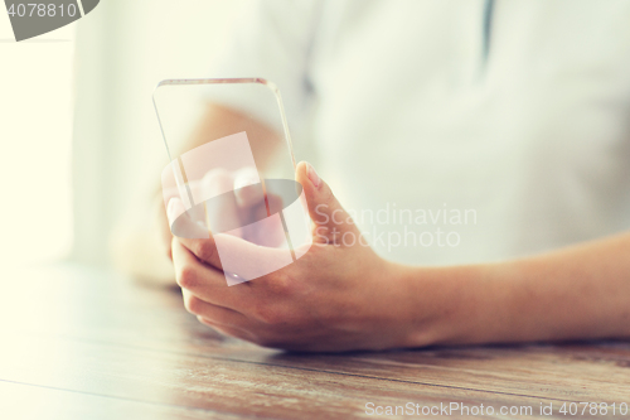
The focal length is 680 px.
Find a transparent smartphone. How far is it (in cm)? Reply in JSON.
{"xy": [232, 174], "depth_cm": 40.8}
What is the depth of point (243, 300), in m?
0.396
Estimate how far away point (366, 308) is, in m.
0.418
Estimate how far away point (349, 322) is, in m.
0.413
